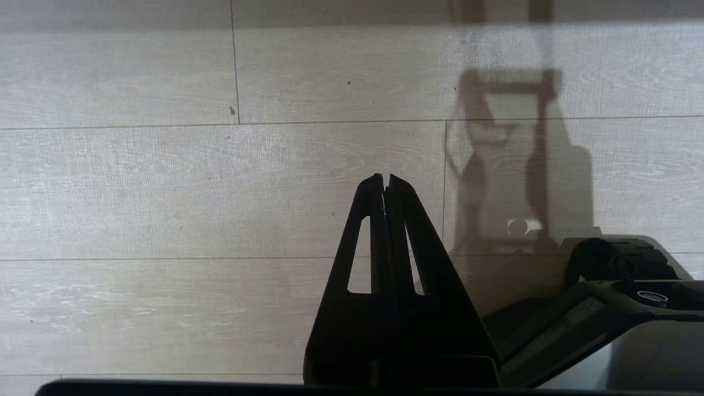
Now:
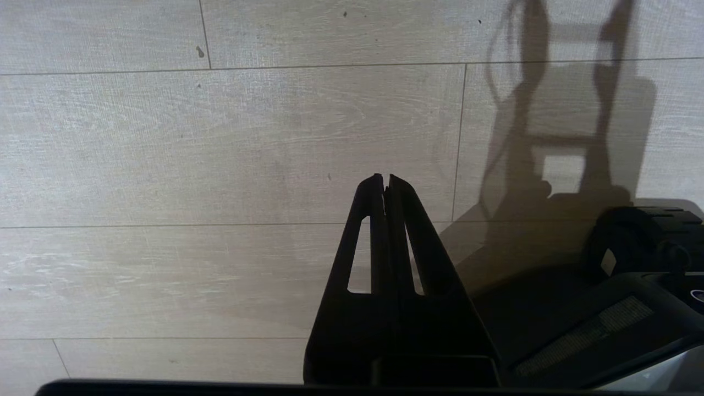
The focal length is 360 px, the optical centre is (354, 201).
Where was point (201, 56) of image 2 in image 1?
[232, 113]
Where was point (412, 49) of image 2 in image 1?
[402, 109]
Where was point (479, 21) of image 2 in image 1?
[455, 88]
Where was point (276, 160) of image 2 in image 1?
[288, 199]
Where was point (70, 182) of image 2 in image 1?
[108, 217]
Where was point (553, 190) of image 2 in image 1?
[529, 227]
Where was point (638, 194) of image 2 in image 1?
[603, 231]
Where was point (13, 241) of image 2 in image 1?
[46, 273]
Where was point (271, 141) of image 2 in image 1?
[285, 182]
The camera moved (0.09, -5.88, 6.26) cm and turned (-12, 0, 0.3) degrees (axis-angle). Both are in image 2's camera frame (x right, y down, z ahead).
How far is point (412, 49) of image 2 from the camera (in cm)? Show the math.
Match in image 1: (402, 109)
Lens distortion: small
Corrected for the turn = (402, 109) rotated by (12, 0, -0.3) degrees = (405, 23)
Shift in y = 23 - 49 = -26 px
Pixels from centre = 23 - 201 = -178 px
Depth = (focal length * move down - pixels from centre * move ahead) / shift = (360 * (-5.88) - (-178) * 6.26) / (-26) = (-2116.8 - (-1114.28)) / (-26) = -1002.52 / (-26) = 38.6 cm
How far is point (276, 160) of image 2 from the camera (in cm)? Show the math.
Match in image 1: (288, 199)
Lens distortion: small
Corrected for the turn = (288, 199) rotated by (12, 0, -0.3) degrees = (286, 123)
Shift in y = 123 - 160 = -37 px
Pixels from centre = 123 - 201 = -78 px
Depth = (focal length * move down - pixels from centre * move ahead) / shift = (360 * (-5.88) - (-78) * 6.26) / (-37) = (-2116.8 - (-488.28)) / (-37) = -1628.52 / (-37) = 44.0 cm
